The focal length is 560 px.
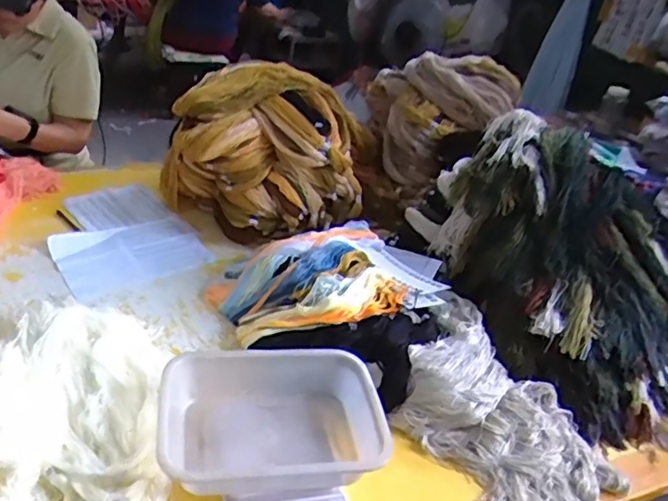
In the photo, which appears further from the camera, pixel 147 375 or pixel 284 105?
pixel 284 105

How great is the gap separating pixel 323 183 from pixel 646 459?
30.11 inches

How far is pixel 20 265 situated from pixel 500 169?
3.182ft

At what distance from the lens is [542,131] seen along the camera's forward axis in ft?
4.085

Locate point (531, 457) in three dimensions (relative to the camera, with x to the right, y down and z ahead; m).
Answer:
(0.283, 0.296, 0.830)

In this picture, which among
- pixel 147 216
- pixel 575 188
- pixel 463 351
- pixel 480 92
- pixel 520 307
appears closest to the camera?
pixel 463 351

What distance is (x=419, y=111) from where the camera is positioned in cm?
153.5

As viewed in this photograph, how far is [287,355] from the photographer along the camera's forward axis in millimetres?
822

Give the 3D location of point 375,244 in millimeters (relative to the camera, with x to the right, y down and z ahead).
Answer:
(82, -13, 1155)

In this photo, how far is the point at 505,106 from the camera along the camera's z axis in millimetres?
1585

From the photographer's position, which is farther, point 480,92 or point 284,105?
point 480,92

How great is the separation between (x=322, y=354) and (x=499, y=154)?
2.018 feet

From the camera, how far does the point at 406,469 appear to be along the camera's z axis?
82.4 centimetres

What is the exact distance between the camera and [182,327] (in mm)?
995

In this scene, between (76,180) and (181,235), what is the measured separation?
39.1 centimetres

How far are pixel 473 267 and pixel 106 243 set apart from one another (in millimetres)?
760

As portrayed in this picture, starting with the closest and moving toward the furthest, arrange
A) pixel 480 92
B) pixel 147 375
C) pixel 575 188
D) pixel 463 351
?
pixel 147 375 < pixel 463 351 < pixel 575 188 < pixel 480 92

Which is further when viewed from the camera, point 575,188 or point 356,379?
point 575,188

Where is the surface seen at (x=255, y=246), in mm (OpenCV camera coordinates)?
(-178, -9, 1261)

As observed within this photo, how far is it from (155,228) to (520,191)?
0.793 metres

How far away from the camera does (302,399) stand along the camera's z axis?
841 mm

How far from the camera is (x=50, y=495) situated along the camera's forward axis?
65.7 centimetres

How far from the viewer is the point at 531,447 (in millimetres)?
839
